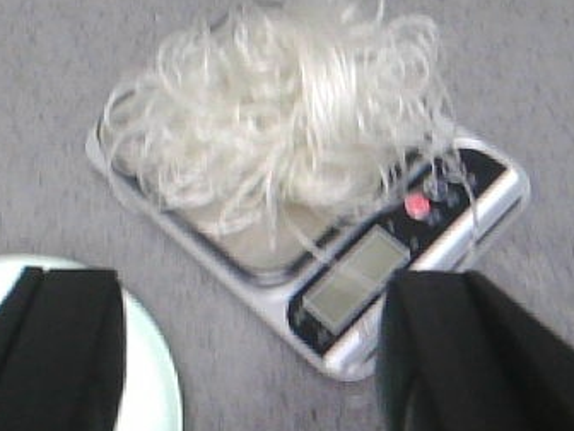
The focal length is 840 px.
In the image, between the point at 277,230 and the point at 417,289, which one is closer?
the point at 417,289

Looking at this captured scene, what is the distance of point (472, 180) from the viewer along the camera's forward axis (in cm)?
42.7

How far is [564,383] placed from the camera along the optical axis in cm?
8.6

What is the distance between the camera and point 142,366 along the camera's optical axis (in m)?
0.40

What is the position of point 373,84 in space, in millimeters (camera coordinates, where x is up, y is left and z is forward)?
(58, -39, 372)

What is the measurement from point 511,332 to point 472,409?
0.01 metres

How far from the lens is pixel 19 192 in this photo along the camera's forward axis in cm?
46.9

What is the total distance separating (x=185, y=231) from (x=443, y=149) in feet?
0.46

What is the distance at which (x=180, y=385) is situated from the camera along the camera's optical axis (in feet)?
1.33

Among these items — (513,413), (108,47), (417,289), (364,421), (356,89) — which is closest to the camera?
(513,413)

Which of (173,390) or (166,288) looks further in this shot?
(166,288)

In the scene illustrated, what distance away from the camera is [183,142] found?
0.39 meters

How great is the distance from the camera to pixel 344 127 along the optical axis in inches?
14.35

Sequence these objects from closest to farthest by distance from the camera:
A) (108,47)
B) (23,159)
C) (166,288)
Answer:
(166,288) < (23,159) < (108,47)

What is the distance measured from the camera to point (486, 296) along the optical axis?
106 mm

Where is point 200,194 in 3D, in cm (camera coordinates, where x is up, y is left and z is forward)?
(1.0, 4.2, 40.5)

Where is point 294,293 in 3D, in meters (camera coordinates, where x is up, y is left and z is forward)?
(-0.037, -0.004, 0.403)

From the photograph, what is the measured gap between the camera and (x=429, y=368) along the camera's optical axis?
9.6 centimetres

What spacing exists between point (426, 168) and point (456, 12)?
13.4 cm

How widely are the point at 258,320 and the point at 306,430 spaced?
5.7 centimetres

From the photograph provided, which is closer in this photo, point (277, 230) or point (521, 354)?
point (521, 354)

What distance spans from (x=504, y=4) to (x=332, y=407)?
0.27 m
